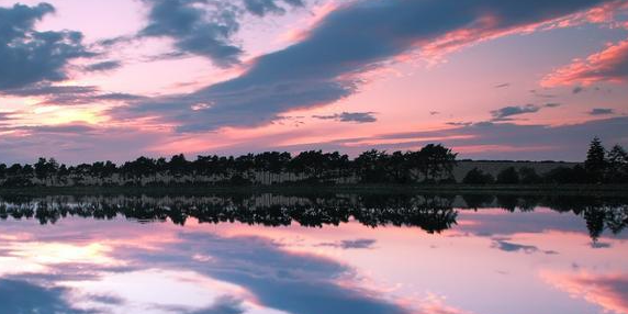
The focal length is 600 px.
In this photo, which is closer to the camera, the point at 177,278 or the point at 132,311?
the point at 132,311

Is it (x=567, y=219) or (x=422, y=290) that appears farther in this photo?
(x=567, y=219)

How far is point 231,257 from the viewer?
1720 inches

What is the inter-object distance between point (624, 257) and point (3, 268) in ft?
133

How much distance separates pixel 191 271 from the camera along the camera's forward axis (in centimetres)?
3701

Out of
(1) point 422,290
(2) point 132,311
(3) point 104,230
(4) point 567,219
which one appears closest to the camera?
(2) point 132,311

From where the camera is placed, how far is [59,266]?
1499 inches

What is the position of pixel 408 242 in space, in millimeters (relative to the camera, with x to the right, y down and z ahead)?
(7109, 6904, 53639)

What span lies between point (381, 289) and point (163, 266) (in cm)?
1423

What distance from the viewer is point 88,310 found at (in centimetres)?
2595

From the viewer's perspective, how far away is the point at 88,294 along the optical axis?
29.2 m

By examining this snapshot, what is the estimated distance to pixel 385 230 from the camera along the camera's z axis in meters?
65.1

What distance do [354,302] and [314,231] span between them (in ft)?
114

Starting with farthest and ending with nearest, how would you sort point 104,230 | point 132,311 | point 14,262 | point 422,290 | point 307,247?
1. point 104,230
2. point 307,247
3. point 14,262
4. point 422,290
5. point 132,311

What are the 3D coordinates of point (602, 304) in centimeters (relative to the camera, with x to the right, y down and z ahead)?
(1205, 633, 3071)

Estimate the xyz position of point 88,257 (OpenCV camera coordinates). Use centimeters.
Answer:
(-1662, 749, 4249)

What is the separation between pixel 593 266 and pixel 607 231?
25.0 meters

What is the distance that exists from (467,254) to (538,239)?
12.5 metres

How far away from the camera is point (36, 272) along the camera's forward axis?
35238 mm

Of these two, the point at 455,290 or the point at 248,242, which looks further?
the point at 248,242

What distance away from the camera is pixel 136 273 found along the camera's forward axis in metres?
35.6

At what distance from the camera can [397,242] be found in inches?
2120

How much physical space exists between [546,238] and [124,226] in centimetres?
4305
